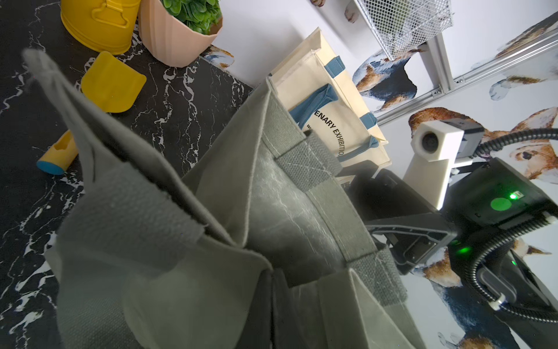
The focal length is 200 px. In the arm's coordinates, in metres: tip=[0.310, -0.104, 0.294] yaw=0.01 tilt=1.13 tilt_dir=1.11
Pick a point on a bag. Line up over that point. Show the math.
Bag: pixel (318, 93)
Spot straight below the gripper: (135, 277)
Error right in the picture ≈ 0.192 m
Error up in the picture ≈ 0.309 m
Picture right, in the arm's axes = (cos(yaw), sin(yaw)) = (cos(0.01), sin(0.01)) = (1.000, 0.010)
Picture up, in the arm's axes = (-sin(yaw), cos(yaw)) = (-0.010, 1.000)
Move = error right × picture right + error up × picture up = 0.192 × (1.000, 0.010) + 0.309 × (-0.010, 1.000) = (0.189, 0.311) m
New position = tip + move = (0.310, -0.104) + (0.189, 0.311) = (0.499, 0.207) m
Length of the move = √(0.189² + 0.311²) = 0.364 m
Lined up before moving (within 0.02 m)? 0.364 ≥ 0.02, so no
